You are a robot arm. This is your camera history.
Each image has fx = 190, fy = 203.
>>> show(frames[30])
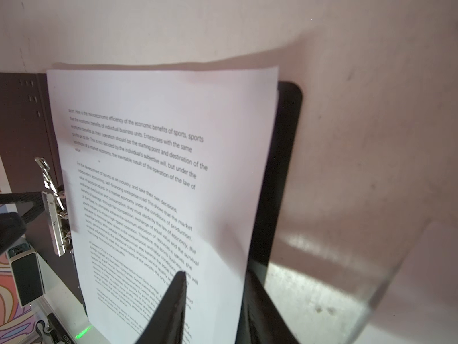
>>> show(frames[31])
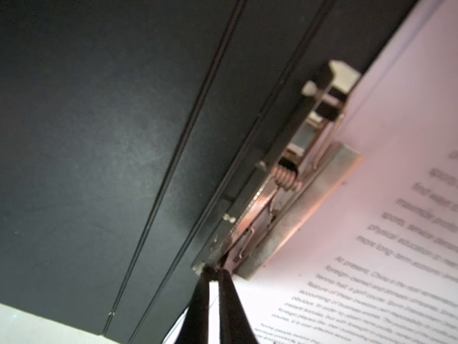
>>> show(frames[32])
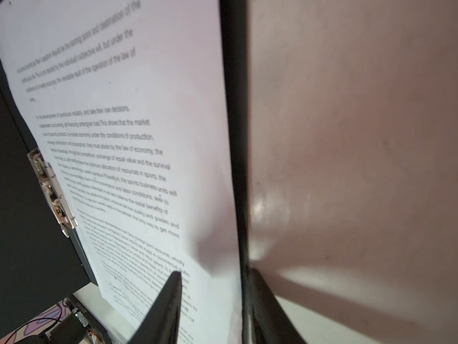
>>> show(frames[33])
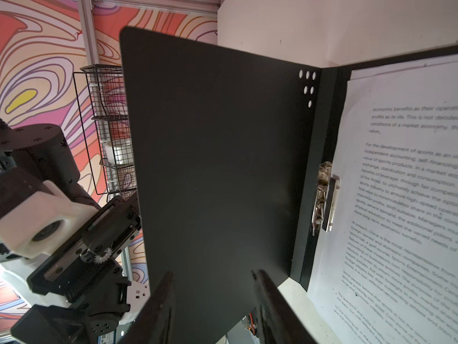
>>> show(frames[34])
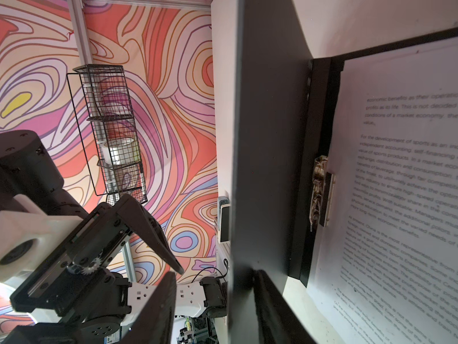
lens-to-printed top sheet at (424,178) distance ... 16.6 cm
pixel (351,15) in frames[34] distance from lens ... 20.2 cm
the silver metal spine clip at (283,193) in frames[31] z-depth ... 7.5 cm
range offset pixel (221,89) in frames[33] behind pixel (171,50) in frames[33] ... 3.4 cm
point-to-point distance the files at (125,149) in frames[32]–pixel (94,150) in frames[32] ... 3.6 cm
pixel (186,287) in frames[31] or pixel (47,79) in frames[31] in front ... Pixel (47,79) in frames[31]
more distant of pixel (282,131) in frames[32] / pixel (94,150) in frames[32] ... Pixel (94,150) in frames[32]
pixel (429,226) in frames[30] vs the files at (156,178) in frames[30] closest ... Pixel (429,226) in frames[30]
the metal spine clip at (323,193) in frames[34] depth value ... 26.2 cm
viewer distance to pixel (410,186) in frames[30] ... 6.9 cm
